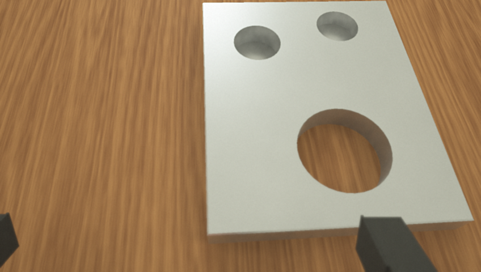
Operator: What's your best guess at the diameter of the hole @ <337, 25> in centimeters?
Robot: 2 cm.
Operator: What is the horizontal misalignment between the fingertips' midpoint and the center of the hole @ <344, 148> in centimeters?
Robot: 7 cm.
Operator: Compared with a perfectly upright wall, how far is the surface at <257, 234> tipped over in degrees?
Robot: 1°.
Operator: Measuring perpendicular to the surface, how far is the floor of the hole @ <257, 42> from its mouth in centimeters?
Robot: 1 cm.
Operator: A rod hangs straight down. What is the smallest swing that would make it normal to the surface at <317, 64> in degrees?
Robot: 0°.
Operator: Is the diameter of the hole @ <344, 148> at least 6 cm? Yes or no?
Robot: No.
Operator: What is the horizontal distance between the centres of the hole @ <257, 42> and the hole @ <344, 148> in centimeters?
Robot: 6 cm.
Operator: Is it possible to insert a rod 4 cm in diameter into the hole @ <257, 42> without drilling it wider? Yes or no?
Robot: No.
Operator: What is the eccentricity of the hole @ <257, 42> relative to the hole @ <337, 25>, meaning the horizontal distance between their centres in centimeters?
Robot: 4 cm.
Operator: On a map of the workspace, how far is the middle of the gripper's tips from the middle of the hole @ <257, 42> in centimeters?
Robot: 9 cm.
